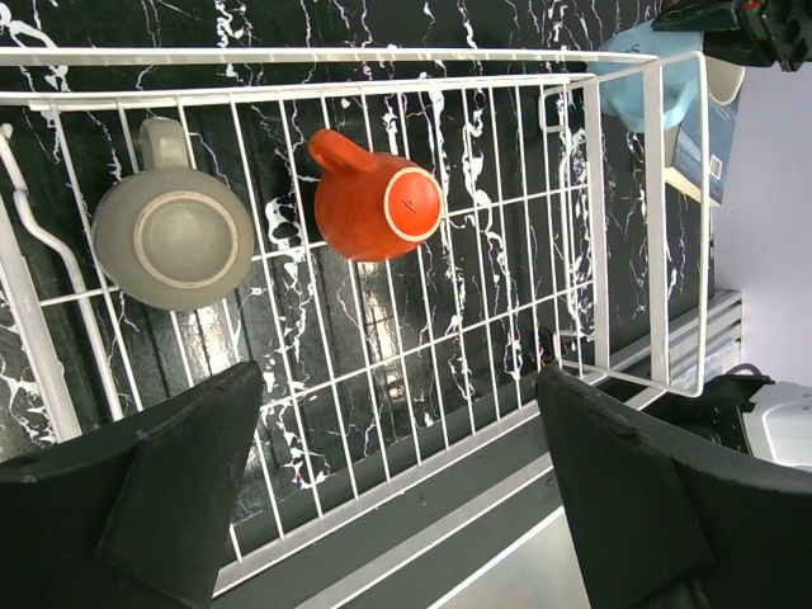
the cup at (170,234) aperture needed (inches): 2.3
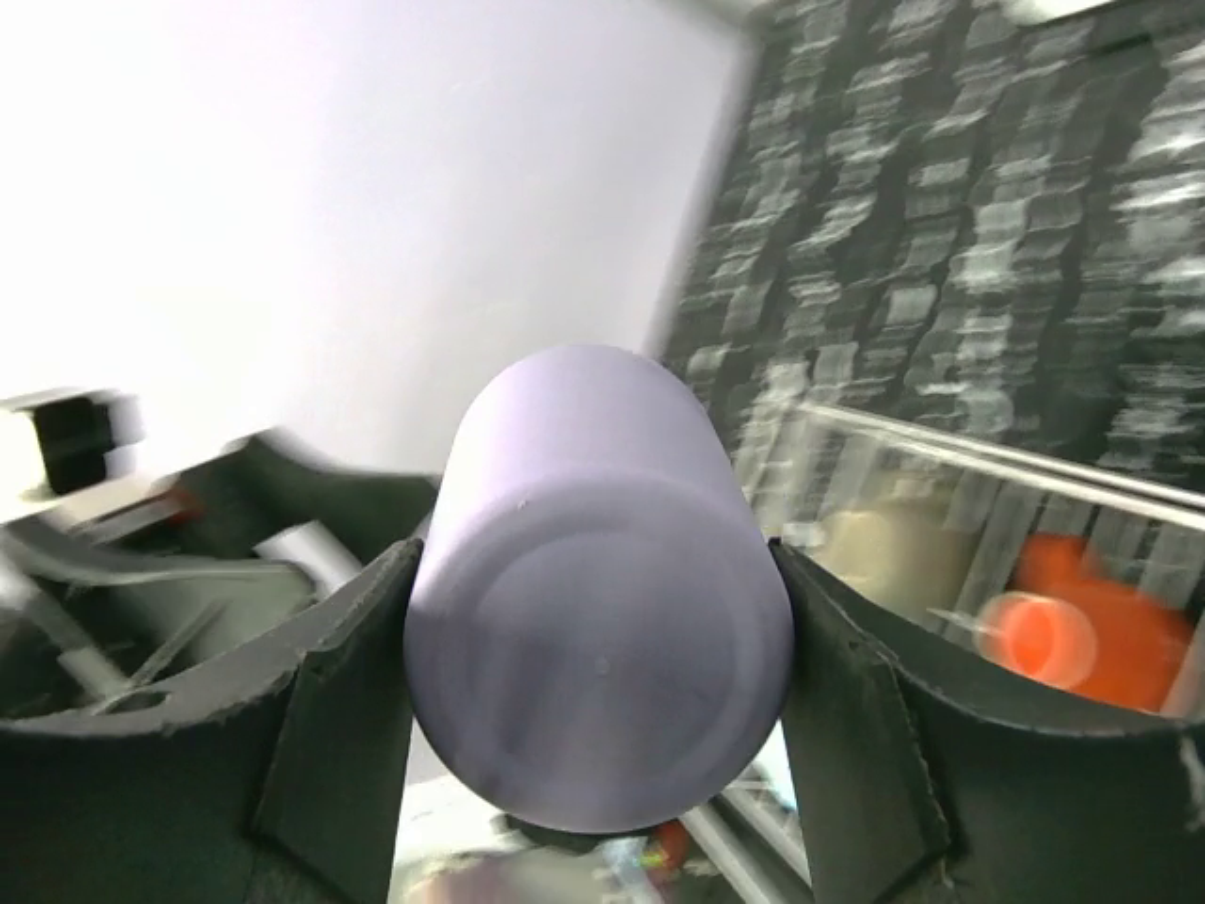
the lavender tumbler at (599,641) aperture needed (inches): 2.2
